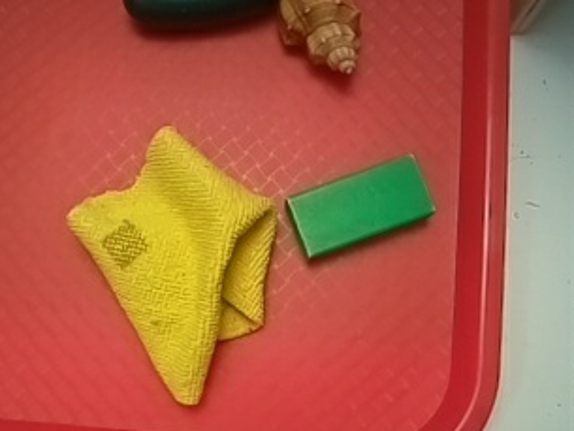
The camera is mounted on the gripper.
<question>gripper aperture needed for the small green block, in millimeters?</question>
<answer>30</answer>
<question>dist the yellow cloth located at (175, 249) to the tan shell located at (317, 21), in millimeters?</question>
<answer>123</answer>
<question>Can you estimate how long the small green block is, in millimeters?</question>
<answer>64</answer>
